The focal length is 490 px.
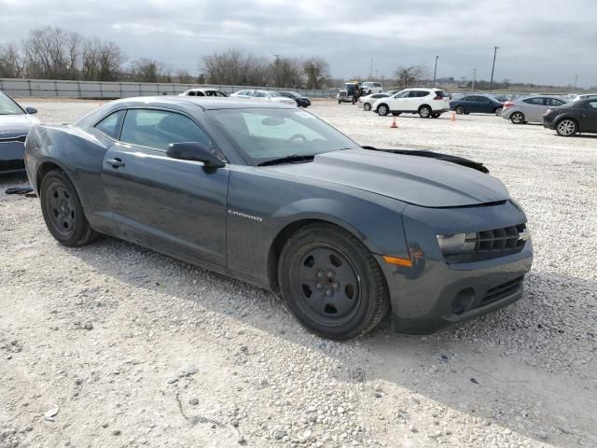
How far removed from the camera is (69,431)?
233 cm

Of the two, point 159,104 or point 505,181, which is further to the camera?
point 505,181

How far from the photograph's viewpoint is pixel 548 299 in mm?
3799

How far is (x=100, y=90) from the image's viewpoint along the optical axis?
163 ft

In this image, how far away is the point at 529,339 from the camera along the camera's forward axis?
321cm

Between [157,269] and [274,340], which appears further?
[157,269]

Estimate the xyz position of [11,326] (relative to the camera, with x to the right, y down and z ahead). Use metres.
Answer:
(-1.95, 0.69, 3.30)

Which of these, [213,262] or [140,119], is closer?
[213,262]

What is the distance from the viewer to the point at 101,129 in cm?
451

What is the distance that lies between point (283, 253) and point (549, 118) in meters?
17.9

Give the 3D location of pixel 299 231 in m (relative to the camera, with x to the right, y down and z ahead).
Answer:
(0.01, 0.05, 3.12)

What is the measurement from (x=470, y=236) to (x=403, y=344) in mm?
846

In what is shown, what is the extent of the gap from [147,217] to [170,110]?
0.91 metres

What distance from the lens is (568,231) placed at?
5.60 m

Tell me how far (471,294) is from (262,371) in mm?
1302

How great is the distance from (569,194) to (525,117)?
1809cm

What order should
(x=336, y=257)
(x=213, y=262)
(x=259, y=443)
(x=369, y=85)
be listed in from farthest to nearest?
(x=369, y=85)
(x=213, y=262)
(x=336, y=257)
(x=259, y=443)

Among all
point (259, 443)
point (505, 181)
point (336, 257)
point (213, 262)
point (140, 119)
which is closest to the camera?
point (259, 443)

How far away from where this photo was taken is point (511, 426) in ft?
7.88

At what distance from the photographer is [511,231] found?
9.98 ft

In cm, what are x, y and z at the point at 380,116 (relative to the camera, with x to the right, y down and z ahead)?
(482, -636, 2869)

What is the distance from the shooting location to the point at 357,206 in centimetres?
286

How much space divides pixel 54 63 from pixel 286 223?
78.1 metres
